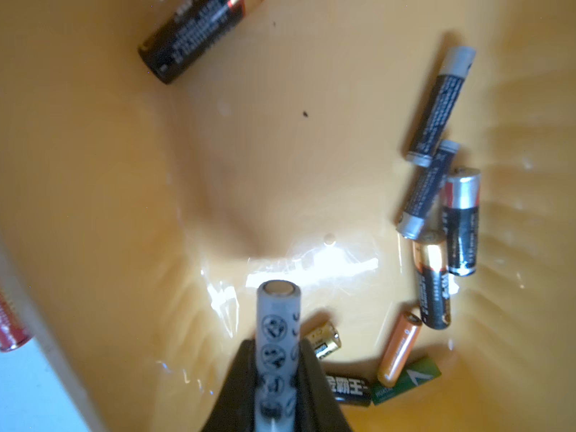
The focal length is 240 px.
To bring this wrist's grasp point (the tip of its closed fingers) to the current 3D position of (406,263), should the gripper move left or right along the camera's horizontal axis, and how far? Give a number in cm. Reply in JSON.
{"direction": "right", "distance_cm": 6.6}

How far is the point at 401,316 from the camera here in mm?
138

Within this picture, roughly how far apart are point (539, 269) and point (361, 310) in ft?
0.246

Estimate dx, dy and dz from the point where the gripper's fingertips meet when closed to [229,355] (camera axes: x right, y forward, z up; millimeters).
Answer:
(-29, 42, -26)

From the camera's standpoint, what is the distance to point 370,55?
97 millimetres

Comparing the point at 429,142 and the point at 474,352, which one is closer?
the point at 429,142

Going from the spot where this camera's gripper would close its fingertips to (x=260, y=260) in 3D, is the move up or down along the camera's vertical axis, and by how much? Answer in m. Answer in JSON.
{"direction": "up", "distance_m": 0.028}

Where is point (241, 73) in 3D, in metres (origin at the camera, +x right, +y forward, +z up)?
(-0.019, 0.096, 0.054)

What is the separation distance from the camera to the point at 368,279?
131 millimetres

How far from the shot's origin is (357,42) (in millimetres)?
96

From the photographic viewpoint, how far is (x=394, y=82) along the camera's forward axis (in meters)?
0.101

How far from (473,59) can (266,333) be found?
119mm

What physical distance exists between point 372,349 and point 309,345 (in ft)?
0.255

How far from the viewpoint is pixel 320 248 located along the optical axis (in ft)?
0.403

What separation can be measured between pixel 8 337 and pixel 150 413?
0.322 feet

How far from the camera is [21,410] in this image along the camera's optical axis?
0.482 feet

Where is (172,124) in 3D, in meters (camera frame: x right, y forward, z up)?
(-0.049, 0.099, 0.036)

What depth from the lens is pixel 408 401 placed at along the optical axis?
15.0 centimetres

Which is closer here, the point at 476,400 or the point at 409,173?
the point at 409,173

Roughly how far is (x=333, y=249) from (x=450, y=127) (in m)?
0.073

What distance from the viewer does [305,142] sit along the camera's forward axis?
0.347ft

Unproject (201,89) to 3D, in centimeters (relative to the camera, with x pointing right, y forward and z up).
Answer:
(-3.5, 9.6, 4.8)

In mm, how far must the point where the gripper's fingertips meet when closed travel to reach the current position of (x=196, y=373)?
48

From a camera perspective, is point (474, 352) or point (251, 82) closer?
point (251, 82)

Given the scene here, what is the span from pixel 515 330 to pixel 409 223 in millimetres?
64
